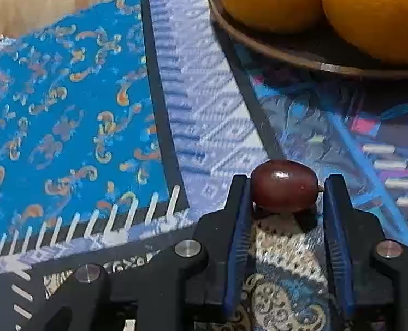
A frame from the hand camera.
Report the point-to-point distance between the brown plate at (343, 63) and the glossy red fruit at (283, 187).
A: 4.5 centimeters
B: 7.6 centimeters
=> B
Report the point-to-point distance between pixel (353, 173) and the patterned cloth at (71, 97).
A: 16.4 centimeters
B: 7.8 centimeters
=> A
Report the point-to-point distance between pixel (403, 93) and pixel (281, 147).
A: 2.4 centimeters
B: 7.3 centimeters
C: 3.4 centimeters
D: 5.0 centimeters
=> B
